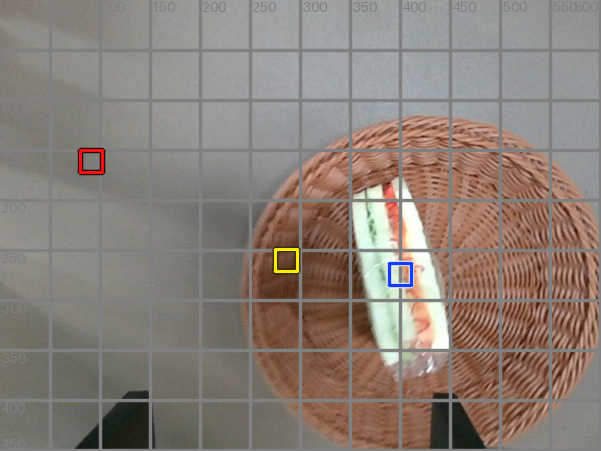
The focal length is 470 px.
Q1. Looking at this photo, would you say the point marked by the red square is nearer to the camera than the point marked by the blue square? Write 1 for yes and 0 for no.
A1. 0

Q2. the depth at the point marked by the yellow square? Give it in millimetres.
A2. 411

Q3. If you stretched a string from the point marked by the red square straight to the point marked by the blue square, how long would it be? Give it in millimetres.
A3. 293

